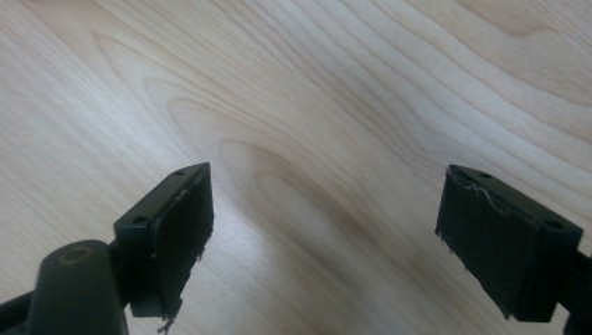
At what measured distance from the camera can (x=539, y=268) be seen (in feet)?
0.208

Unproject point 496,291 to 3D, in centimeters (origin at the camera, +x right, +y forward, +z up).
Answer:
(4.9, 7.3, -3.0)

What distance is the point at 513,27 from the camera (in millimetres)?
130

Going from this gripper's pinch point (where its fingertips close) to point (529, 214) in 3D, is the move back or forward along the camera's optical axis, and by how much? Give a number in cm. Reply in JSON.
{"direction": "back", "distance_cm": 4.7}

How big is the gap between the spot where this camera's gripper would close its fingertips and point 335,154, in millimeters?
25

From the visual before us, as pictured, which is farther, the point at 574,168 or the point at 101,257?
the point at 574,168

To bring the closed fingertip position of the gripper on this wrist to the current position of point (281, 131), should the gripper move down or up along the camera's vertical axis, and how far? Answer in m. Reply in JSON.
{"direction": "up", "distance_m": 0.022}

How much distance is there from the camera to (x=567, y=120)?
0.129 meters

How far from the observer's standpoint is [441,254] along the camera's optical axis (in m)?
0.131

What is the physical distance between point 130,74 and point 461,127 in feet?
0.485

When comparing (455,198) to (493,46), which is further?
(493,46)

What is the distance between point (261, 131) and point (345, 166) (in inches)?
1.56

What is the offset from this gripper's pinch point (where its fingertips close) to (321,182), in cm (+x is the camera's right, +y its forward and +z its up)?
(0.3, 2.0, 0.0)

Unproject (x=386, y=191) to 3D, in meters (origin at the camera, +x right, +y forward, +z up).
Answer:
(0.039, 0.132, -0.011)

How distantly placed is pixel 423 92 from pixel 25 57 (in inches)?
7.04

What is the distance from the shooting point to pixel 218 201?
0.134m

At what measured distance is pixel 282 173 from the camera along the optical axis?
0.133m

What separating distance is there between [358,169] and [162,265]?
3.50 inches

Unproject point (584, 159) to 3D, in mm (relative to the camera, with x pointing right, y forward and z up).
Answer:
(123, 129, 3)

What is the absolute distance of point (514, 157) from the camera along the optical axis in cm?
13.0

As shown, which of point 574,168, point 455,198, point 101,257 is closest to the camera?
point 101,257

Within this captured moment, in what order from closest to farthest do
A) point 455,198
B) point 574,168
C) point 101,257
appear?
point 101,257 < point 455,198 < point 574,168

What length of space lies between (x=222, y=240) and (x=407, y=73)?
10.9 centimetres

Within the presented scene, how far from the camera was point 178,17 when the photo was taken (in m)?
0.134

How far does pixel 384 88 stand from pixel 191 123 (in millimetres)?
86

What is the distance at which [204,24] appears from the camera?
5.28 inches

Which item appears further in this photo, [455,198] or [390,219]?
[390,219]
